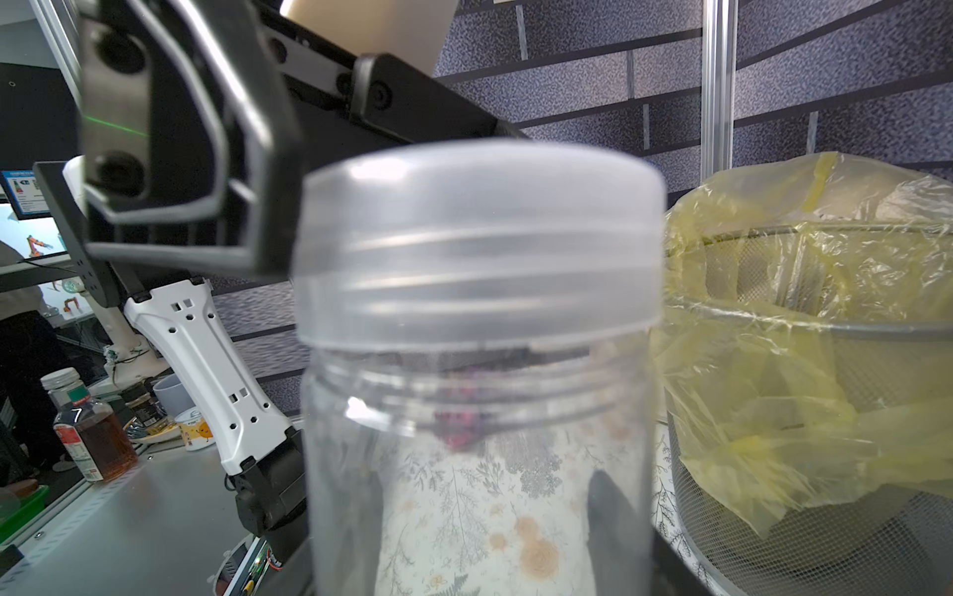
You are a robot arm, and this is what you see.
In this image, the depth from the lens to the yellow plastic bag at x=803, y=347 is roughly 7.3 in.
